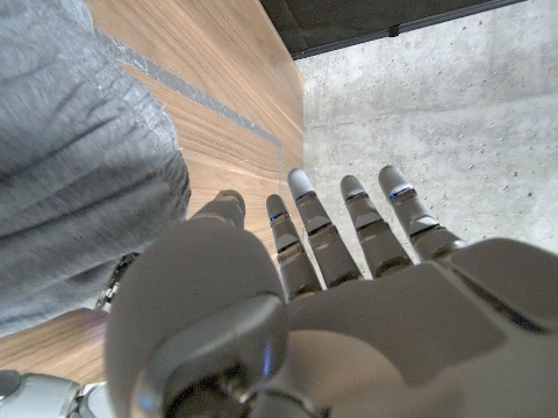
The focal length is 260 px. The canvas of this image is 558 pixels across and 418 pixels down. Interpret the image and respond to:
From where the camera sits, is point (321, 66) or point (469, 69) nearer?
point (469, 69)

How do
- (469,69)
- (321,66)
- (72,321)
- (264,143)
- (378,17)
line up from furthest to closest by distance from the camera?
(321,66) > (469,69) > (378,17) > (264,143) > (72,321)

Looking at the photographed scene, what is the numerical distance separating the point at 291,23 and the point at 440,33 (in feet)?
1.495

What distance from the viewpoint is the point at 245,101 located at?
49.7 cm

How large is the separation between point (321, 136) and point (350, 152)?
115mm

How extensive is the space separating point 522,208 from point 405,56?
51.7 cm

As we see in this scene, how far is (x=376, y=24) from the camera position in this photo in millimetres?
673

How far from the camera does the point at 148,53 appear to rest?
289mm

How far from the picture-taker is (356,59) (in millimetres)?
866

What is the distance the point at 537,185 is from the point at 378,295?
0.911 m

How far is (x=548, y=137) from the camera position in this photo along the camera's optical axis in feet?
2.255

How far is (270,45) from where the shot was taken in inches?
24.16

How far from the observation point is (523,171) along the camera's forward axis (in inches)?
27.71

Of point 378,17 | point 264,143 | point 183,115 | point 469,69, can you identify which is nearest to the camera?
point 183,115

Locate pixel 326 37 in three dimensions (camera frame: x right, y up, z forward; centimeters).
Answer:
(12.6, 42.1, 71.5)

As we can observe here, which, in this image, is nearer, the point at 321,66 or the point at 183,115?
the point at 183,115

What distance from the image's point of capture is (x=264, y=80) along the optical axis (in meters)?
0.580

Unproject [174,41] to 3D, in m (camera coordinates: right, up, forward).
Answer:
(-0.130, 0.191, 0.328)

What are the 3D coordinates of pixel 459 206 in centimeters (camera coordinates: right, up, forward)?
(52.3, 0.6, 75.5)

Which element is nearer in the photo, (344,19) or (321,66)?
(344,19)

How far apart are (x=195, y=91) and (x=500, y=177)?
0.811 metres

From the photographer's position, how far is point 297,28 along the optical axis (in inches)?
26.29

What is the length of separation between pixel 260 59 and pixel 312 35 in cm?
22.3
